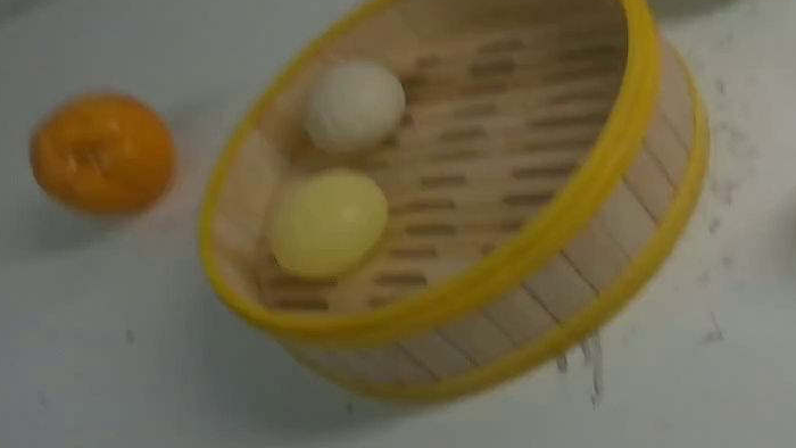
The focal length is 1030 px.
(1) Would the basket seen at (537, 168) go between two walls 40 centimeters apart? Answer yes or no.
Solution: Yes.
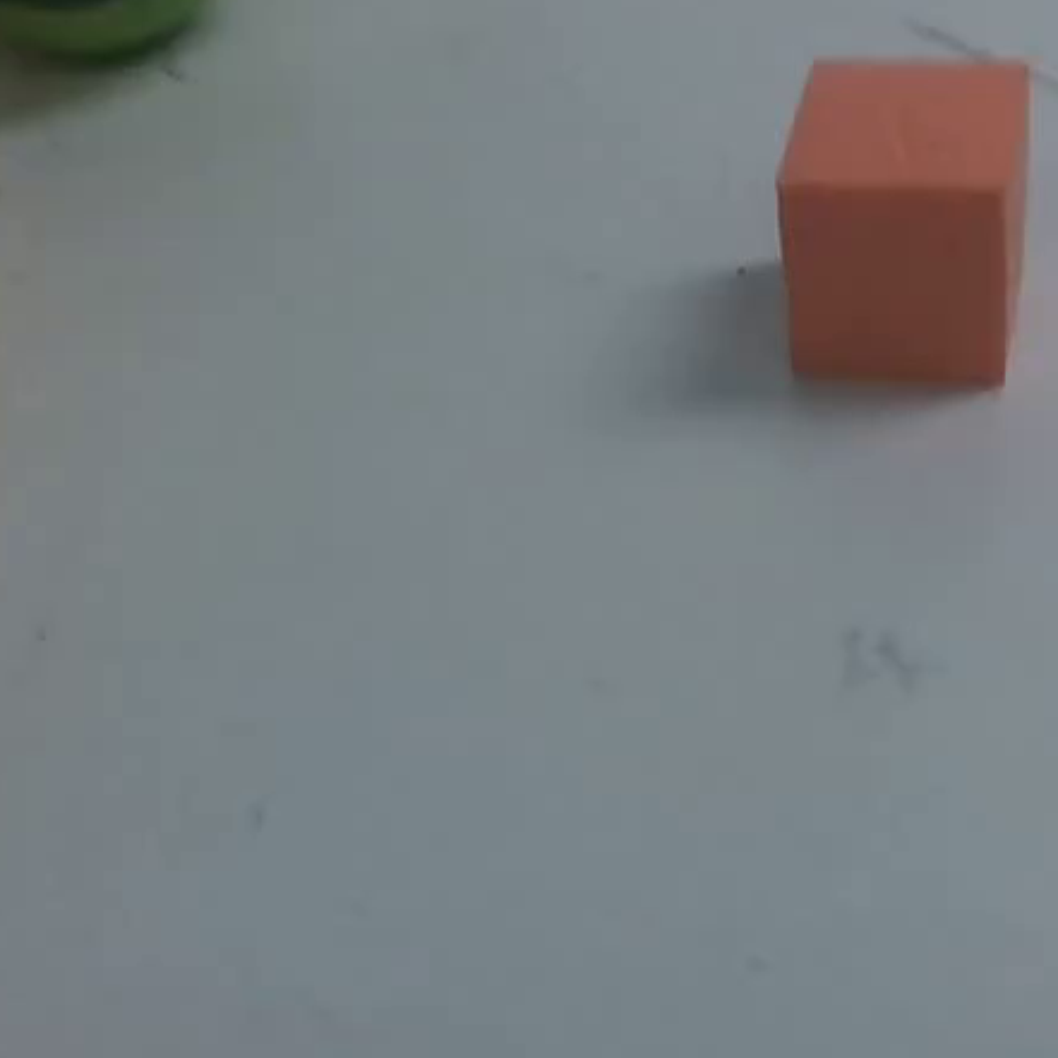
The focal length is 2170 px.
(2) Would the matte orange cube seen at (900, 171) go between two walls 8.8 centimeters apart? Answer yes or no.
Solution: Yes.
